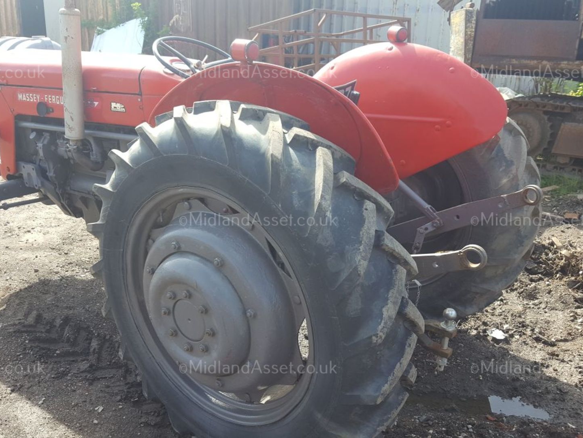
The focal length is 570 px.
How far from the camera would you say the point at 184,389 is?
7.76ft

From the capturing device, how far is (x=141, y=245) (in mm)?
2320

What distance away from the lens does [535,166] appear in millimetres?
2963

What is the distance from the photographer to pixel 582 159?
258 inches

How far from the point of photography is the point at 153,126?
257 cm

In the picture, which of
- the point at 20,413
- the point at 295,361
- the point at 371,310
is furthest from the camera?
the point at 20,413

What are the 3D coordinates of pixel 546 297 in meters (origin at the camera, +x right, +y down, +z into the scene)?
(1.62, 0.50, 3.75)

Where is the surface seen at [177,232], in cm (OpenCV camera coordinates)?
(-43, 5, 214)

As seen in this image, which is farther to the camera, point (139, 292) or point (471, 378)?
point (471, 378)

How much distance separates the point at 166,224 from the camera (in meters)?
2.31

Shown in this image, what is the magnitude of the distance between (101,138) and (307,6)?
881 cm

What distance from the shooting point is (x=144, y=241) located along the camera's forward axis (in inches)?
91.0

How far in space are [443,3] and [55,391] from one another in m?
6.41

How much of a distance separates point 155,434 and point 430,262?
1.36 m

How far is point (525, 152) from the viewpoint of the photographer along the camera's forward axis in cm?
278

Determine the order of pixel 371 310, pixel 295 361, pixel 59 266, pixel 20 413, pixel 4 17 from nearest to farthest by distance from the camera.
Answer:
pixel 371 310 < pixel 295 361 < pixel 20 413 < pixel 59 266 < pixel 4 17

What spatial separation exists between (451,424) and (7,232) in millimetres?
3954

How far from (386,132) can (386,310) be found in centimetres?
98

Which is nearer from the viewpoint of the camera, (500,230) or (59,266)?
(500,230)

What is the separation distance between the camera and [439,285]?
286 cm

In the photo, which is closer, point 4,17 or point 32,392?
point 32,392

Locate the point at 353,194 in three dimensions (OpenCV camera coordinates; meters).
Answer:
(0.19, -0.08, 1.79)

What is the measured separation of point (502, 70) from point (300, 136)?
17.9 ft
